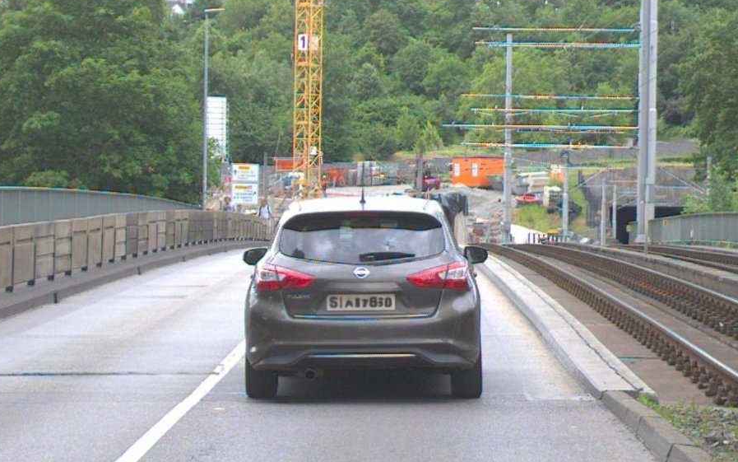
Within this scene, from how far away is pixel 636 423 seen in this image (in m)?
18.8

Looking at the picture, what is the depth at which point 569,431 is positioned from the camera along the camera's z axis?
18.3m

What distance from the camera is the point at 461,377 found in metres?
20.6

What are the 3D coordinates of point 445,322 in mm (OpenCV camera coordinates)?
(537, 638, 19857)

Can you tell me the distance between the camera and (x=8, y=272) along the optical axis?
109ft

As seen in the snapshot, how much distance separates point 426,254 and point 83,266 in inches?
832

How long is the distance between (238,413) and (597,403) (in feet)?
9.44

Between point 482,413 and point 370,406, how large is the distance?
1.07 meters

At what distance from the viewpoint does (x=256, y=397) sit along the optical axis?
830 inches

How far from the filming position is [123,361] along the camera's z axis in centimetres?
2459

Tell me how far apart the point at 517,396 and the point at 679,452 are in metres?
4.89

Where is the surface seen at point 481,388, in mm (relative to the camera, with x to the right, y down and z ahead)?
(811, 1124, 20304)

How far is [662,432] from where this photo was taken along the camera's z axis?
17.6 m

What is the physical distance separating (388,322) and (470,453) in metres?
3.27

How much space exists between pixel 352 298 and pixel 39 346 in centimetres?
776

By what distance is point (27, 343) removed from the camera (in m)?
27.2

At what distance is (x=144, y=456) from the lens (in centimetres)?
1622

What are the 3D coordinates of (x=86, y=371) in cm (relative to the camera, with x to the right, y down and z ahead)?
(-238, 117, 2374)
